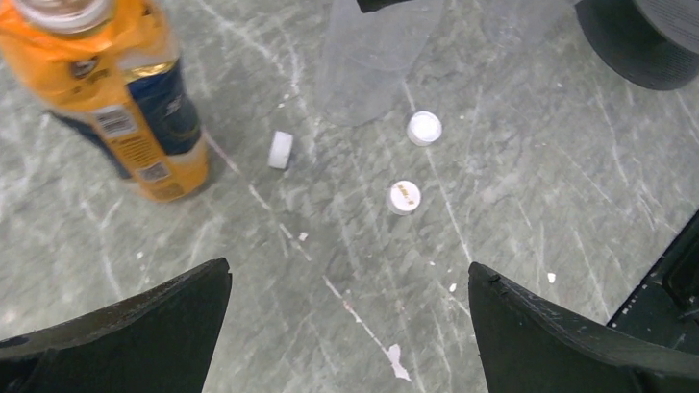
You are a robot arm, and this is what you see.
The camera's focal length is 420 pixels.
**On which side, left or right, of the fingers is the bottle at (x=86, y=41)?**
Left, no doubt.

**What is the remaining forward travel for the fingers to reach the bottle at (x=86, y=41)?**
7.3 centimeters in the pointing direction.

